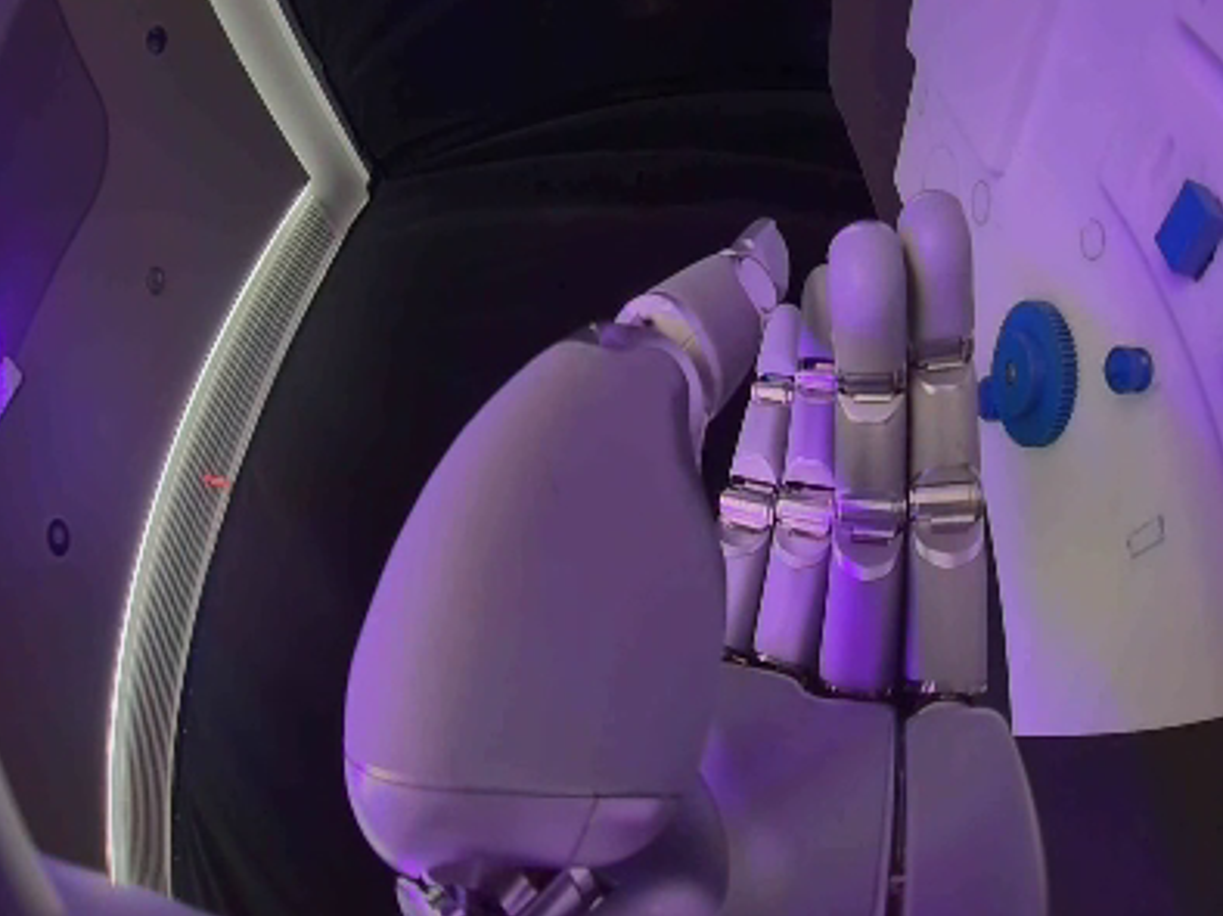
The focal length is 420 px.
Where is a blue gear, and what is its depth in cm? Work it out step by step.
Pixel: (1035, 367)
Opposite edges: (1028, 302), (1028, 445)
Span in the image = 445 - 302 = 143 px
Physical span: about 5.8 cm
Distance from the camera = focal length * physical span / span in the image = 420 * 5.8 / 143 = 17.0 cm
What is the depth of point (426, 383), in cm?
83.7
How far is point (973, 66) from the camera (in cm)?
17.9
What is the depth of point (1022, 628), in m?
0.18
